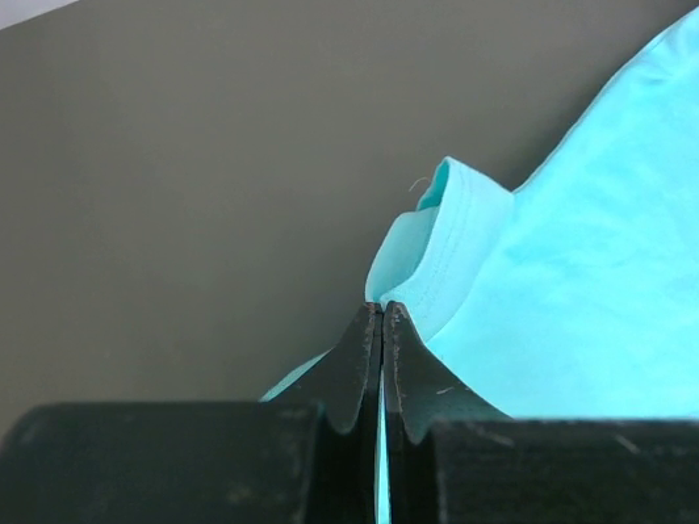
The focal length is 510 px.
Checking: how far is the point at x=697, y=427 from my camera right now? 33 millimeters
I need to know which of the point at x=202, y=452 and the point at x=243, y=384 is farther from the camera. the point at x=243, y=384
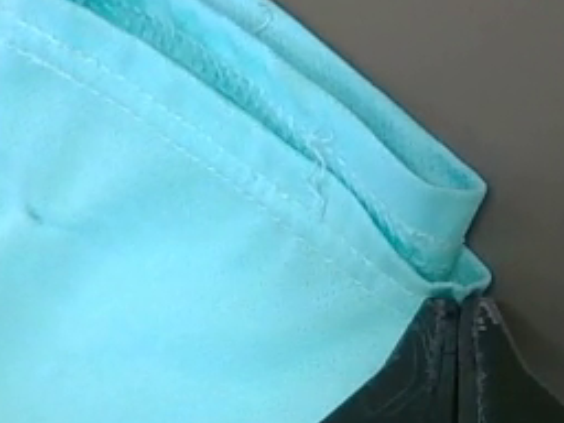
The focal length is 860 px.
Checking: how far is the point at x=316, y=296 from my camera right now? 168 millimeters
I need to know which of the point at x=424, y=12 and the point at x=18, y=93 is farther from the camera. the point at x=18, y=93
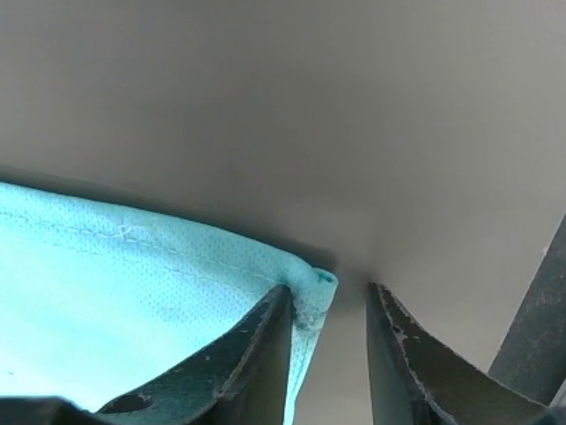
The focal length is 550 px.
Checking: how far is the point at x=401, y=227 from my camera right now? 140 millimeters
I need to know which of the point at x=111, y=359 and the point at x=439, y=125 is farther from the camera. the point at x=111, y=359
